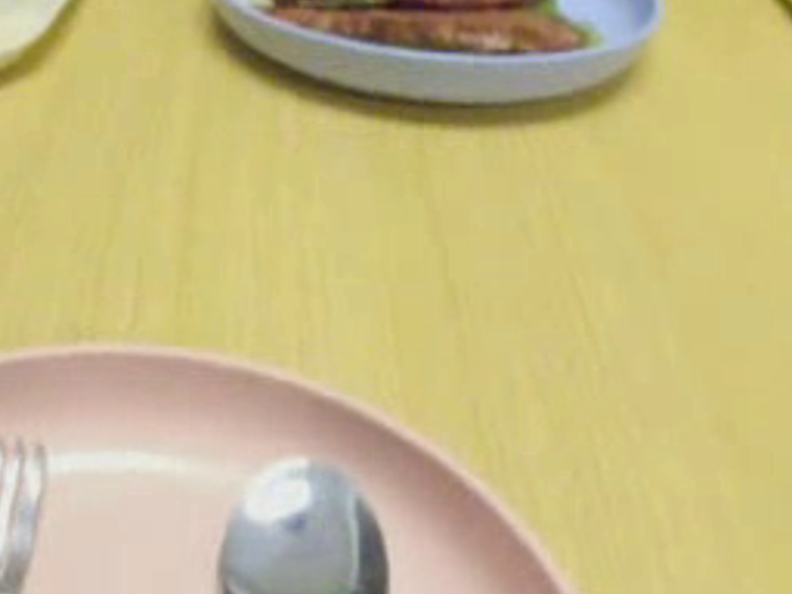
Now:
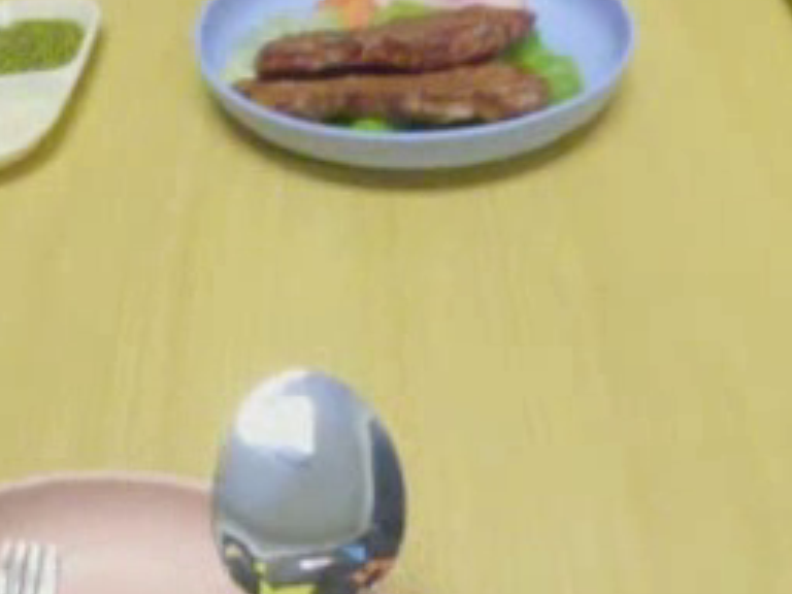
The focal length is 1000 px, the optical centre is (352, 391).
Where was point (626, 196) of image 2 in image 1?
[655, 149]
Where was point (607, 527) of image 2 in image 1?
[689, 454]
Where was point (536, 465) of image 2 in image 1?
[603, 387]
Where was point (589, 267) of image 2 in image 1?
[629, 205]
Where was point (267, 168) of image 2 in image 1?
[276, 90]
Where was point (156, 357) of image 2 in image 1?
[157, 259]
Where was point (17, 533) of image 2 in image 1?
out of view
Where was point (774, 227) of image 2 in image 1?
out of view
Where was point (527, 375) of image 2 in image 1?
[580, 300]
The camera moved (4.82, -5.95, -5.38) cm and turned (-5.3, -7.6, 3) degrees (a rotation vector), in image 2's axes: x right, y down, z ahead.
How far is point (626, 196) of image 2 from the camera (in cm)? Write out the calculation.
In image 1: (655, 149)
Lens distortion: too large to triangulate
Depth ≈ 39.7 cm
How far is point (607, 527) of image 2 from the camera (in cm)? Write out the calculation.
In image 1: (689, 454)
Lens distortion: too large to triangulate
Depth ≈ 30.7 cm
